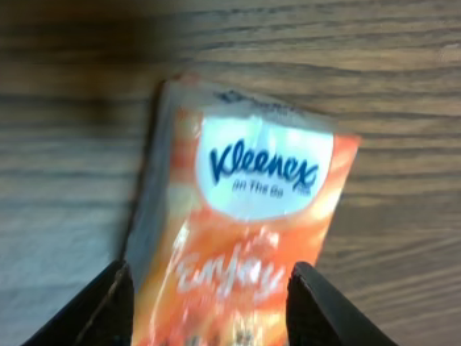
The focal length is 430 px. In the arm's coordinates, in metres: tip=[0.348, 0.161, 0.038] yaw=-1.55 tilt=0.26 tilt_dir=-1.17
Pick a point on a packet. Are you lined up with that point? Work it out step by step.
Packet: at (252, 162)
Where the gripper would land: (195, 251)
Gap right in the picture ≈ 0.014 m
Gap up in the picture ≈ 0.023 m
Picture right, in the arm's axes = (cos(yaw), sin(yaw)) = (cos(-1.55), sin(-1.55)) = (0.021, -1.000)
Picture up, in the arm's axes = (-sin(yaw), cos(yaw)) = (1.000, 0.021)
Move = gap right · picture right + gap up · picture up = 0.014 · (0.021, -1.000) + 0.023 · (1.000, 0.021) = (0.023, -0.014) m
Target = tip + move = (0.348, 0.161) + (0.023, -0.014) = (0.371, 0.147) m
Length of the move = √(0.023² + (-0.014)²) = 0.027 m
Lined up (within 0.02 m)? 0.027 ≥ 0.02, so no
